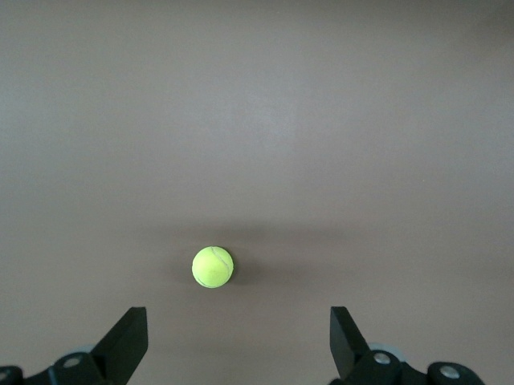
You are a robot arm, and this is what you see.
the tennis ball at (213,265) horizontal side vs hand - left
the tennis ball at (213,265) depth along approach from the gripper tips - 33.8cm
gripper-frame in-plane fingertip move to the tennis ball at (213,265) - 6.6cm to the left, 8.0cm down
